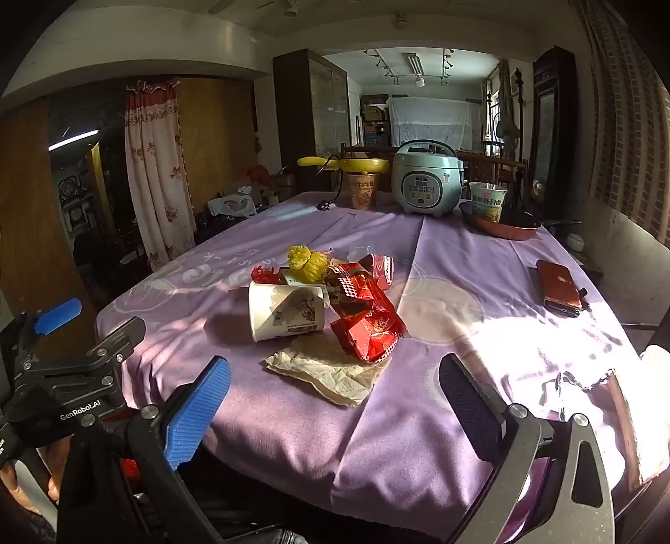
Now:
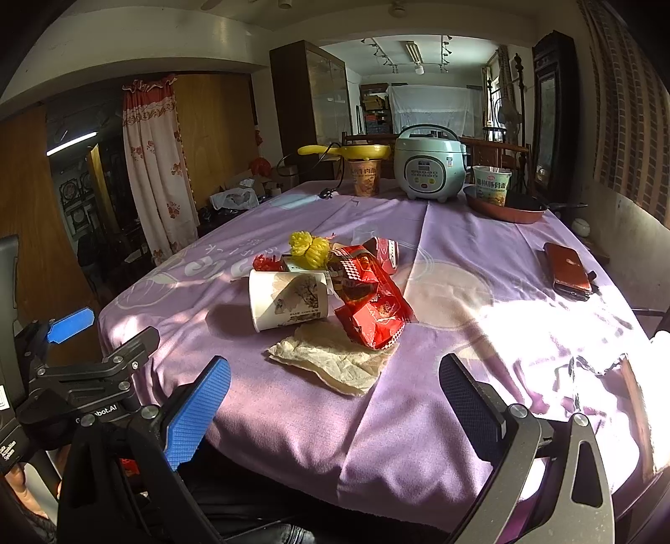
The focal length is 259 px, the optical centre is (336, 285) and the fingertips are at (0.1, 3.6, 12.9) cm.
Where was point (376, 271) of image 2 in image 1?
[372, 287]
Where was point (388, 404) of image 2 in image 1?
[380, 415]
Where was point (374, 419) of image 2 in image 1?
[366, 429]
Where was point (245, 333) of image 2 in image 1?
[243, 343]
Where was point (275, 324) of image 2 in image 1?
[273, 335]
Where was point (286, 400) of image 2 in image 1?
[283, 409]
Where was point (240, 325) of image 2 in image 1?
[238, 334]
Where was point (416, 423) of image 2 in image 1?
[406, 433]
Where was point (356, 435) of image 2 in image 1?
[350, 444]
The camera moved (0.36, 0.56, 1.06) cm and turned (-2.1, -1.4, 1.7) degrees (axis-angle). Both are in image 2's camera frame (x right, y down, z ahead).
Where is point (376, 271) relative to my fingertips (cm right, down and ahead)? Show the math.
Same point in image 1: (372, 287)
Lens distortion: small
Without the rotation = (372, 287) rotated by (2.1, 1.4, -1.7) degrees = (378, 276)
Disparity in y = 276 - 271 = 5 px, too small to triangulate
Depth ≈ 22.4 cm
Right of the camera = (x - centre x) * depth / focal length = (376 - 336) * 22.4 / 259 = 3.5 cm
Down from the camera = (y - centre y) * depth / focal length = (271 - 285) * 22.4 / 259 = -1.2 cm
From the fingertips = (right, down, depth) - fingertips = (3.5, -1.2, 22.4) - (0.1, 3.6, 12.9) = (3.4, -4.8, 9.5) cm
Between the fingers? no
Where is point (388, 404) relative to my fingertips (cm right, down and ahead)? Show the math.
Same point in image 1: (380, 415)
Lens distortion: too large to triangulate
Depth ≈ 19.0 cm
Right of the camera ≈ 4.2 cm
Down from the camera ≈ 9.7 cm
From the fingertips = (right, down, depth) - fingertips = (4.2, 9.7, 19.0) - (0.1, 3.6, 12.9) = (4.1, 6.1, 6.1) cm
Between the fingers? no
